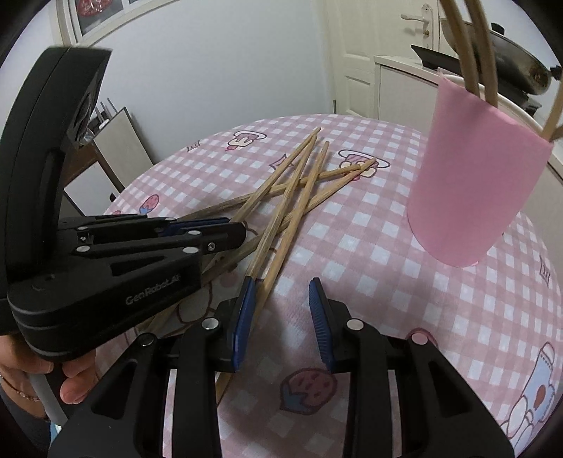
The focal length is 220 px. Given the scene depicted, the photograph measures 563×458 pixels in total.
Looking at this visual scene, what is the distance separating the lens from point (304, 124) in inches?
10.55

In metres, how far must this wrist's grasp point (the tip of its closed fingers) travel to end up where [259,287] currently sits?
0.01

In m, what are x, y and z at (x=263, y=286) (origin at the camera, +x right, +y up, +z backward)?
(-0.011, -0.035, -0.132)

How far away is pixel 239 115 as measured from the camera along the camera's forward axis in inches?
53.17

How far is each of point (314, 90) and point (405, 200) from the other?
157.9 cm

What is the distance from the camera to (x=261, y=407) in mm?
89

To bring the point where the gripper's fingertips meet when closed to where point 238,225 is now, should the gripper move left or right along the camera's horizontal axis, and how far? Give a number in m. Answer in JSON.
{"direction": "left", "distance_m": 0.030}

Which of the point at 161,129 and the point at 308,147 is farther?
the point at 161,129

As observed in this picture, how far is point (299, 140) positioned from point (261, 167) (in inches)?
2.51

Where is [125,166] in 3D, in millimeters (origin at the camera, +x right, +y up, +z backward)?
(-776, 316, -850)

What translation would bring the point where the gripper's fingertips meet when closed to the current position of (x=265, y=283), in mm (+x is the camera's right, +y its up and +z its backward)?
(-11, 3, -3)

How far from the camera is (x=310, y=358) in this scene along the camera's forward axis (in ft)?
0.34

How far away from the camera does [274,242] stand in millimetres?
155

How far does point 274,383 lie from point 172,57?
4.976 ft

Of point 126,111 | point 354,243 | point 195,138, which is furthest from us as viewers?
point 195,138

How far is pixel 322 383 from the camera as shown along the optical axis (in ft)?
0.31

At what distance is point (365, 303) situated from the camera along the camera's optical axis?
118 millimetres

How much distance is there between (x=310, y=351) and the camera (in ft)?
0.35

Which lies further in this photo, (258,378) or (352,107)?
(352,107)

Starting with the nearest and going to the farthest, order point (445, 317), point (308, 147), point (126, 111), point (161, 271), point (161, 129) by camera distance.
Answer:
1. point (161, 271)
2. point (445, 317)
3. point (308, 147)
4. point (126, 111)
5. point (161, 129)

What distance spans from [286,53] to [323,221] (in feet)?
4.94

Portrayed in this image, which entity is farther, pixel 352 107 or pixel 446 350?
pixel 352 107

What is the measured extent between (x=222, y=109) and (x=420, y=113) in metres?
1.30

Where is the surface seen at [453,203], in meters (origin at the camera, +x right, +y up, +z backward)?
(0.098, 0.015, -0.094)

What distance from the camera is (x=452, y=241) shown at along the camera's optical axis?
107 mm

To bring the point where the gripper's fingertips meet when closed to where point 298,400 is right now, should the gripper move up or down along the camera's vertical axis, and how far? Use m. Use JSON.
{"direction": "down", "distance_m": 0.054}

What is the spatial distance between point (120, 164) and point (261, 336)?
1088 millimetres
